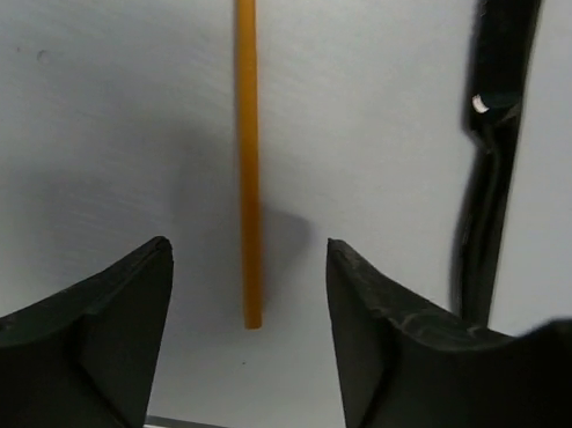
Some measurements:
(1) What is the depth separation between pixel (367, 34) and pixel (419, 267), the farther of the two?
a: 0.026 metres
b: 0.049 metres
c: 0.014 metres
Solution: b
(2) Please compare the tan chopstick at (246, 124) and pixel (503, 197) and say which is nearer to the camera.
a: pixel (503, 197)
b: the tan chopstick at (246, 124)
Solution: b
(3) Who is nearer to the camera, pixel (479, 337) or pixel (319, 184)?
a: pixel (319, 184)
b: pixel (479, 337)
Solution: b
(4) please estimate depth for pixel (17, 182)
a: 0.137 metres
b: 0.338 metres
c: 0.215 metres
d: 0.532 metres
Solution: a
